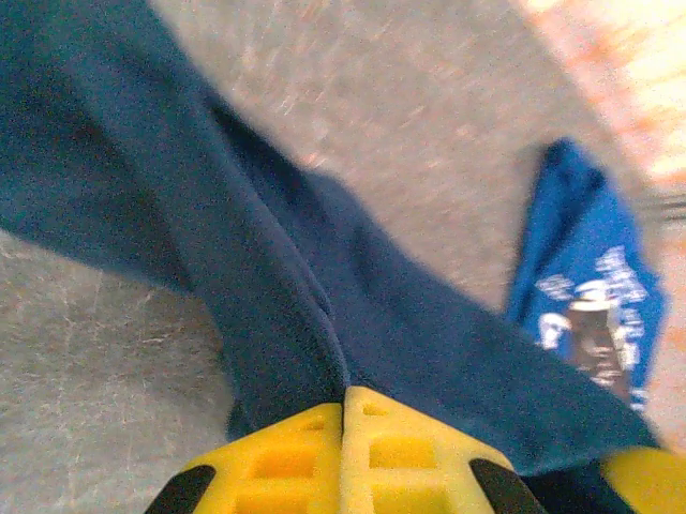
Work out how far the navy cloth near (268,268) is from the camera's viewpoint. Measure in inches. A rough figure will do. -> 6 in
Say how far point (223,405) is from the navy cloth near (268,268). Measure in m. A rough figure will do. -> 0.09 m
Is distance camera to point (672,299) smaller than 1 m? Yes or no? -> Yes
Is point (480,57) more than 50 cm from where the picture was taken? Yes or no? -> No
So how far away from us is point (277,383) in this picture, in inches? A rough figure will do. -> 6 in
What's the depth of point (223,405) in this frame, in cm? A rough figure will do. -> 20 cm
